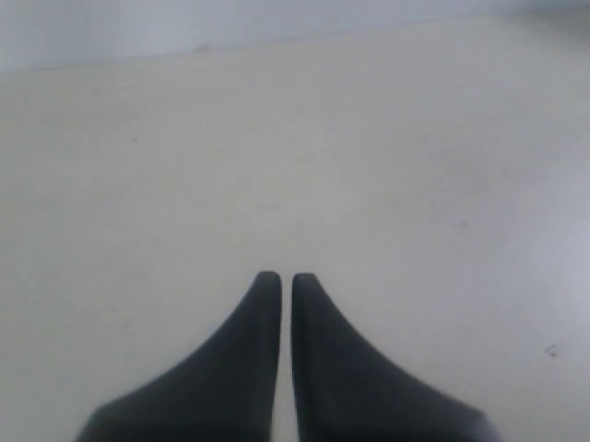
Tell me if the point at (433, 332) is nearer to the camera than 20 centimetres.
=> No
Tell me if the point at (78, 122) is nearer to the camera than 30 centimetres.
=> No
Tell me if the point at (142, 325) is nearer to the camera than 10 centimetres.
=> No
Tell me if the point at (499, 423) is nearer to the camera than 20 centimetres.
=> No
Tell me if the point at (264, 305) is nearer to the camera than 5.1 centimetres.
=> No
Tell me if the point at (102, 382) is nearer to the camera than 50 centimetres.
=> Yes
